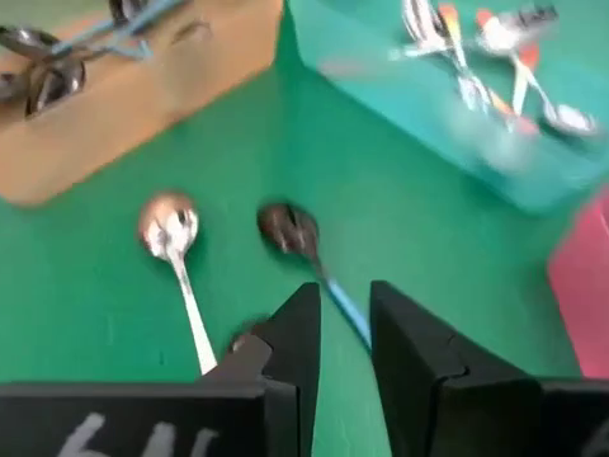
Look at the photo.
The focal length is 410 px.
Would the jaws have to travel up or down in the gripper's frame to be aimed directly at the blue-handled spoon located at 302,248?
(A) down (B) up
A
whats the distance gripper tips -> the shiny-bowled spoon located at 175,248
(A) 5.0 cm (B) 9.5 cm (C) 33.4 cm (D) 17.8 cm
D
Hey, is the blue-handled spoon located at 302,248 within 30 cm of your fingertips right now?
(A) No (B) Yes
B
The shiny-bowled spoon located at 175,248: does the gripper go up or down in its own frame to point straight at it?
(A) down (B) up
A
